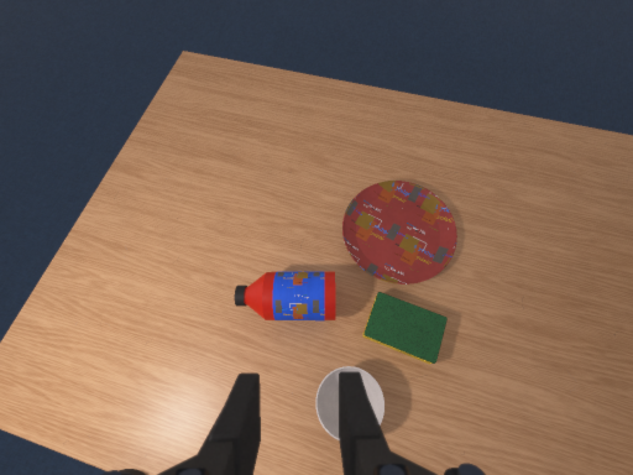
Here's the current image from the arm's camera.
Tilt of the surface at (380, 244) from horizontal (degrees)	0 degrees
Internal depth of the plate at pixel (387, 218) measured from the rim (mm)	12 millimeters
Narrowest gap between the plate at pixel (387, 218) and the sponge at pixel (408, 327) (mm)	21 millimeters
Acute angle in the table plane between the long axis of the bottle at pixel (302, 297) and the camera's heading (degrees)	85 degrees
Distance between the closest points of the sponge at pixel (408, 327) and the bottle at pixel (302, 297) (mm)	44 millimeters
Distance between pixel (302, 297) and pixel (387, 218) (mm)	211 millimeters
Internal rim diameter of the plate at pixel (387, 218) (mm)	180 millimeters
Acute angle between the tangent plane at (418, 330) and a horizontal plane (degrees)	0 degrees
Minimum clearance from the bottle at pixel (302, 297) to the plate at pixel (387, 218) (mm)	42 millimeters
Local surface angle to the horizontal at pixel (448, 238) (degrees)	28 degrees
